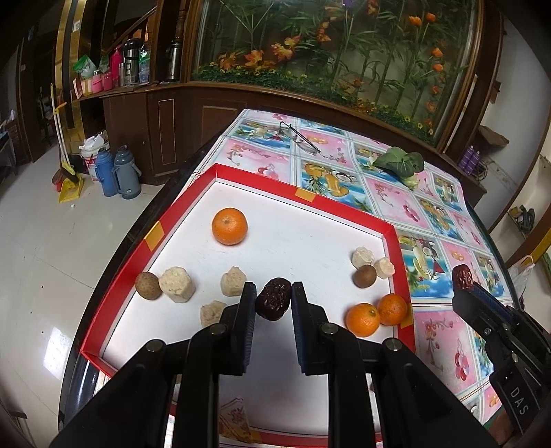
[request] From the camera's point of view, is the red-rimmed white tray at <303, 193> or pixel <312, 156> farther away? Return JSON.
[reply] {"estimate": "pixel <312, 156>"}
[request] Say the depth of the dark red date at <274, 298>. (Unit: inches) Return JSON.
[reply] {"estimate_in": 4.5}
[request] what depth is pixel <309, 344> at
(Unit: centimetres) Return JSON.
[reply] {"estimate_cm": 7.2}
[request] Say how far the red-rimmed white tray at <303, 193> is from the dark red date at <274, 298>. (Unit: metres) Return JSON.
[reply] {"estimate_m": 0.169}
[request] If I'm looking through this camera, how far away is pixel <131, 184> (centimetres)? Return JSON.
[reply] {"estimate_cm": 115.3}
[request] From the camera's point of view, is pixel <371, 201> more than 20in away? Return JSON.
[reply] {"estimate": false}
